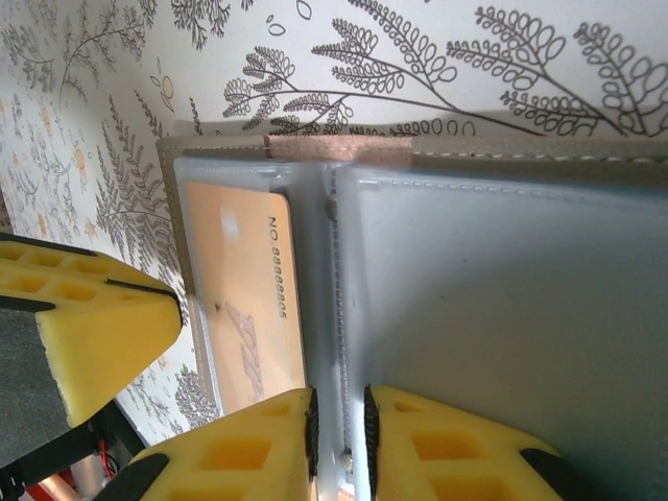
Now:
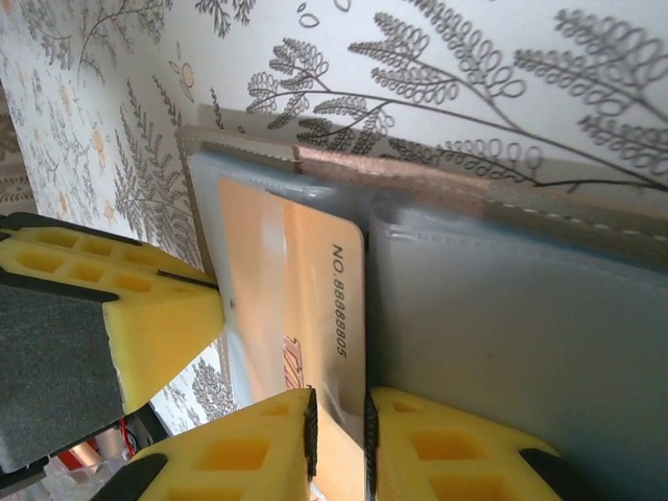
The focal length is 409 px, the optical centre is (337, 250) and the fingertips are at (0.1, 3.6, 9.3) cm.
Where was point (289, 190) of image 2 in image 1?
[261, 174]
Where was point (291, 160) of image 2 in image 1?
[263, 147]
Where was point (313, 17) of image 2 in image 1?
[280, 26]
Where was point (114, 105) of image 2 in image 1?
[96, 122]
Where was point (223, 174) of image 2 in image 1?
[200, 172]
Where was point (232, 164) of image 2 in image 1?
[209, 161]
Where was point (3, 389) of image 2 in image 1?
out of view
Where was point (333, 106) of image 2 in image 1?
[300, 104]
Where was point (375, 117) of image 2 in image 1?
[336, 110]
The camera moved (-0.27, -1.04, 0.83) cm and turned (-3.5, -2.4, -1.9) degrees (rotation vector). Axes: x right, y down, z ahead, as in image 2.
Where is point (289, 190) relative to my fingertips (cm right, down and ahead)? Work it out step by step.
Same point in image 1: (261, 174)
Lens distortion: small
Without the rotation = (261, 174) rotated by (3.5, 2.4, 1.9) degrees = (281, 146)
Parallax in y = 146 - 190 = -44 px
Pixels from centre = 146 - 250 = -104 px
Depth = (focal length * move down - pixels from centre * move ahead) / parallax = (409 * (-1.04) - (-104) * 0.83) / (-44) = (-425.36 - (-86.32)) / (-44) = -339.04 / (-44) = 7.7 cm
Right of the camera = (x - centre x) * depth / focal length = (289 - 337) * 7.7 / 409 = -0.9 cm
Down from the camera = (y - centre y) * depth / focal length = (190 - 250) * 7.7 / 409 = -1.1 cm
Offset = (right, down, depth) - fingertips = (-0.9, -1.1, 7.7) - (0.1, 3.6, 9.3) = (-1.0, -4.7, -1.6) cm
Between the fingers? no
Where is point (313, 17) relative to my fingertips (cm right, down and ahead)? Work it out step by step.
Same point in image 1: (280, 26)
Lens distortion: small
Without the rotation = (280, 26) rotated by (3.5, 2.4, 1.9) degrees = (304, -8)
Parallax in y = -8 - 17 = -25 px
Pixels from centre = -8 - 250 = -258 px
Depth = (focal length * move down - pixels from centre * move ahead) / parallax = (409 * (-1.04) - (-258) * 0.83) / (-25) = (-425.36 - (-214.14)) / (-25) = -211.22 / (-25) = 8.4 cm
Right of the camera = (x - centre x) * depth / focal length = (313 - 337) * 8.4 / 409 = -0.5 cm
Down from the camera = (y - centre y) * depth / focal length = (17 - 250) * 8.4 / 409 = -4.8 cm
Offset = (right, down, depth) - fingertips = (-0.5, -4.8, 8.4) - (0.1, 3.6, 9.3) = (-0.6, -8.4, -0.9) cm
Between the fingers? no
